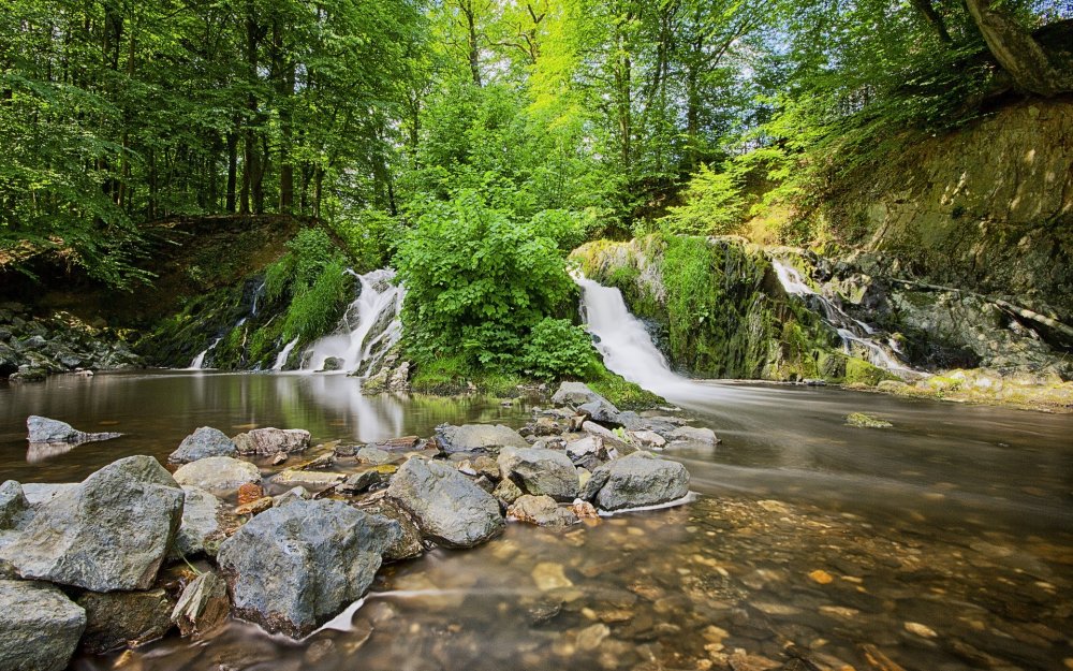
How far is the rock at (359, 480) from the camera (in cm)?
312.5
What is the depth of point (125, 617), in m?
1.722
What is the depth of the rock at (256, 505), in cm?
275.6
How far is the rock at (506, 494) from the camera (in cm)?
307.2
